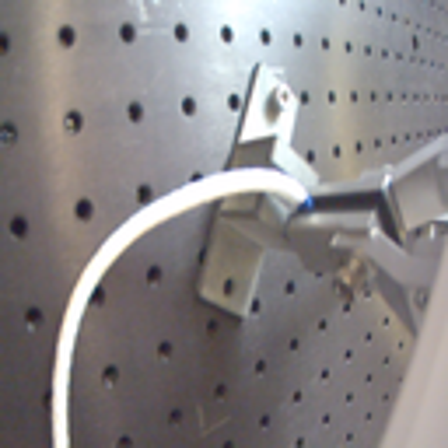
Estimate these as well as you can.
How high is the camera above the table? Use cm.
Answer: Around 13.4 centimetres
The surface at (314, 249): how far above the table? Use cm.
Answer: Around 5.0 centimetres
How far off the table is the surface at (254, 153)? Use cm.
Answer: Around 1.6 centimetres
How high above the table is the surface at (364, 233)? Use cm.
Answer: Around 7.5 centimetres
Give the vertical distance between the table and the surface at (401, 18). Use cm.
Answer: Around 0.0 centimetres
